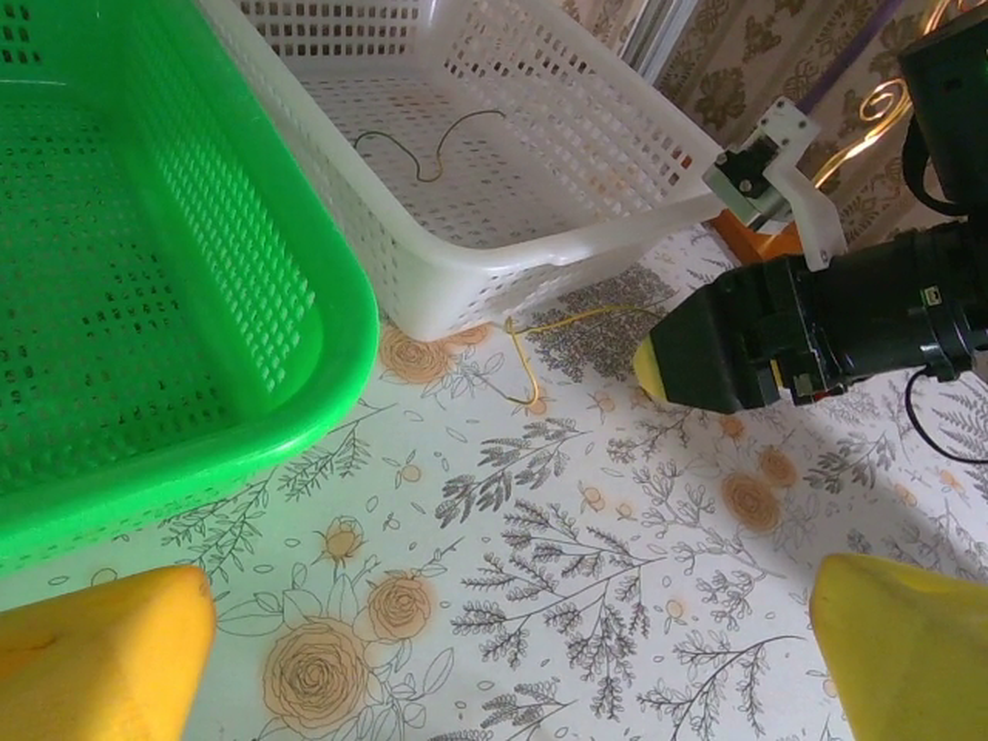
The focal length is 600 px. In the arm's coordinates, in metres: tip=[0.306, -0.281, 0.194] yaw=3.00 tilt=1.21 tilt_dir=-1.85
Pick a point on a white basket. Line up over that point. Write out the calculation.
White basket: pixel (558, 192)
Where the gripper would land: below the image
Offset right in the image ≈ 0.098 m
Offset up in the image ≈ 0.391 m
Image right, in the arm's axes = (cos(yaw), sin(yaw)) = (cos(3.00), sin(3.00)) = (-0.990, 0.141)
Image up, in the arm's axes = (-sin(yaw), cos(yaw)) = (-0.141, -0.990)
Move = offset right × image right + offset up × image up = 0.098 × (-0.990, 0.141) + 0.391 × (-0.141, -0.990) = (-0.152, -0.373) m
New position = tip + move = (0.306, -0.281) + (-0.152, -0.373) = (0.154, -0.654) m
Distance to move = √((-0.152)² + (-0.373)²) = 0.403 m
Lined up before the move (within 0.02 m)? 0.403 ≥ 0.02, so no
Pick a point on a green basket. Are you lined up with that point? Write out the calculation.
Green basket: pixel (190, 312)
Where the gripper would land: below the image
Offset right in the image ≈ -0.115 m
Offset up in the image ≈ 0.192 m
Image right, in the arm's axes = (cos(yaw), sin(yaw)) = (cos(3.00), sin(3.00)) = (-0.990, 0.141)
Image up, in the arm's axes = (-sin(yaw), cos(yaw)) = (-0.141, -0.990)
Move = offset right × image right + offset up × image up = -0.115 × (-0.990, 0.141) + 0.192 × (-0.141, -0.990) = (0.087, -0.206) m
New position = tip + move = (0.306, -0.281) + (0.087, -0.206) = (0.393, -0.487) m
Distance to move = √(0.087² + (-0.206)²) = 0.224 m
Lined up (within 0.02 m)? 0.224 ≥ 0.02, so no
